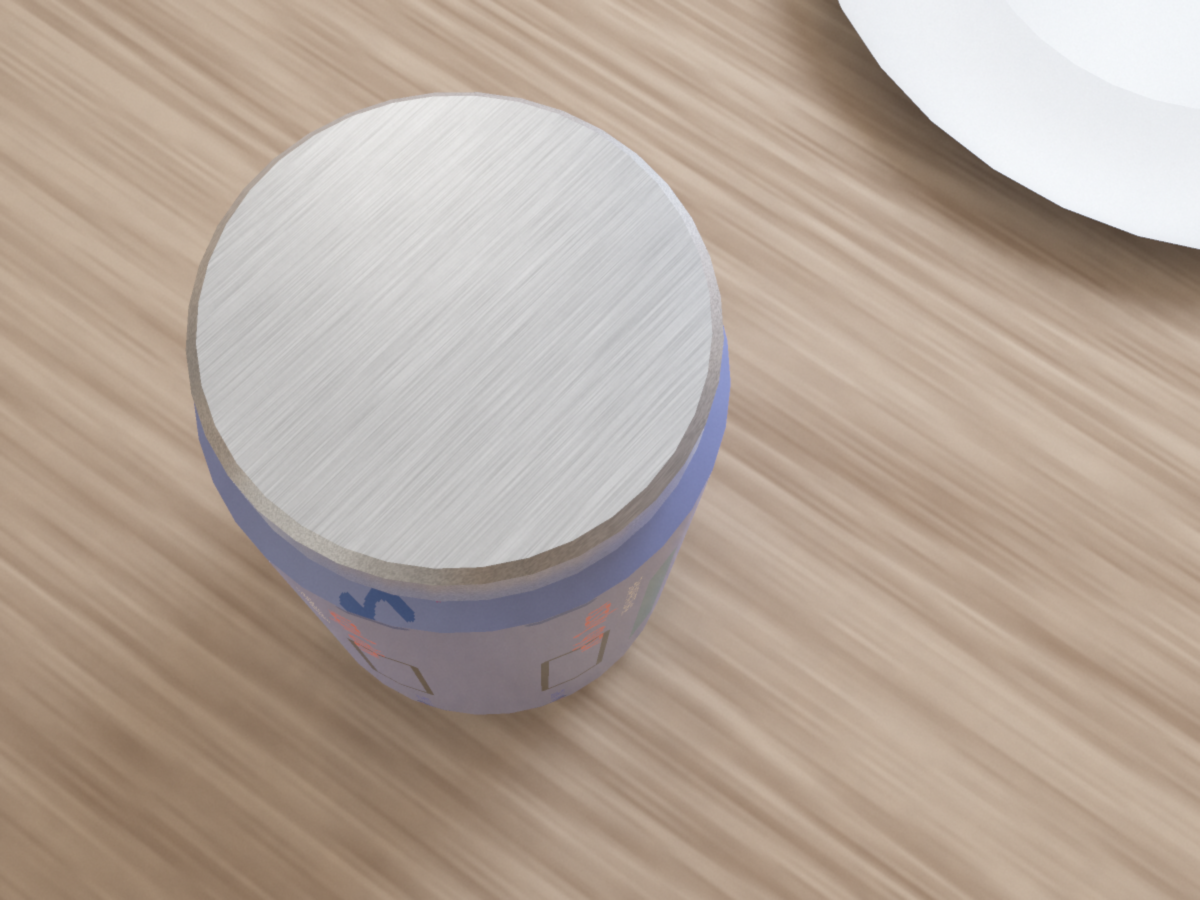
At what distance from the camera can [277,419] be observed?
0.186m

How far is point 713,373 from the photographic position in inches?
7.56

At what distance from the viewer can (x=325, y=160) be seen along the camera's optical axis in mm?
199

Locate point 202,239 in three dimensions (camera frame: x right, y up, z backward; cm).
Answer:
(-10.4, 5.5, -33.9)

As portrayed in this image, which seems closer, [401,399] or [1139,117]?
[401,399]

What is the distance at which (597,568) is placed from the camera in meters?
0.199

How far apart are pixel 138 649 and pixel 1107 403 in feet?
0.815

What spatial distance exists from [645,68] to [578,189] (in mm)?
175

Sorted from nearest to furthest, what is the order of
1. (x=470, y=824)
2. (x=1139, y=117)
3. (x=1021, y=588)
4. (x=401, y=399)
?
(x=401, y=399) → (x=470, y=824) → (x=1021, y=588) → (x=1139, y=117)

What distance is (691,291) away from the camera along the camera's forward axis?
19.5 cm

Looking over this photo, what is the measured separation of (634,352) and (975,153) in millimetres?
186

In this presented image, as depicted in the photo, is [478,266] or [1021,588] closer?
[478,266]

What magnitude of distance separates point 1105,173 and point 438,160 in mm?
214

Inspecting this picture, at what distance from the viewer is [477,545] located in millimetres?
182

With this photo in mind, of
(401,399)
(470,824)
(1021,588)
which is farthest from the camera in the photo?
(1021,588)

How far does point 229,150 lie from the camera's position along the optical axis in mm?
347

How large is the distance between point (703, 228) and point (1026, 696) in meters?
0.144

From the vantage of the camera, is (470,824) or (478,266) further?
(470,824)

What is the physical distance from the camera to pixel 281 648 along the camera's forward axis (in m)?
0.307

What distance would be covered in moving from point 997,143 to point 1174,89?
61 mm

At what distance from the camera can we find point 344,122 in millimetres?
202

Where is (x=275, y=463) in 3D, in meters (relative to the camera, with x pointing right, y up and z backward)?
(-0.046, -0.002, -0.184)

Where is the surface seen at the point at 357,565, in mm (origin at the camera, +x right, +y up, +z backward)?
(-34, -16, -182)
